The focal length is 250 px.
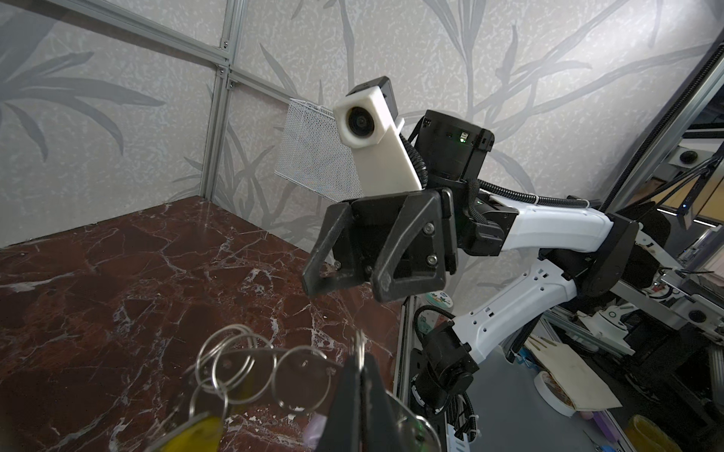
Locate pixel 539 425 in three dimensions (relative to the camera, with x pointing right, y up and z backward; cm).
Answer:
(38.8, -40.7, -55.0)

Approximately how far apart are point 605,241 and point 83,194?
94.6cm

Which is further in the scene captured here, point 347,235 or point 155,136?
point 155,136

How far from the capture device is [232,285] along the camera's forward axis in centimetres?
54.8

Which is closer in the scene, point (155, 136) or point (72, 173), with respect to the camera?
point (72, 173)

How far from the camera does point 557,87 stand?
57.4cm

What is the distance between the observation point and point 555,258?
41.1cm

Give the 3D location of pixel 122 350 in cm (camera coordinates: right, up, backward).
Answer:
(-34.6, -17.0, -36.8)

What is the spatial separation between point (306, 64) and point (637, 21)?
2.382ft

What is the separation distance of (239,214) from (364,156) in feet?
2.534

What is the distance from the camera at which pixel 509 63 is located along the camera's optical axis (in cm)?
58.2

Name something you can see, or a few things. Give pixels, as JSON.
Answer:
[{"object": "yellow tag", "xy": [200, 430]}]

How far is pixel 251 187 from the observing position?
81.8 centimetres

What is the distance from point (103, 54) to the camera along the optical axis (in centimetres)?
47.1

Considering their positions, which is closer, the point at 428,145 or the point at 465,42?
the point at 428,145

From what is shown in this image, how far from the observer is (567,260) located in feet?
1.301

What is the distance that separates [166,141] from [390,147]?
713 mm

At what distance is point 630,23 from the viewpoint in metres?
0.518
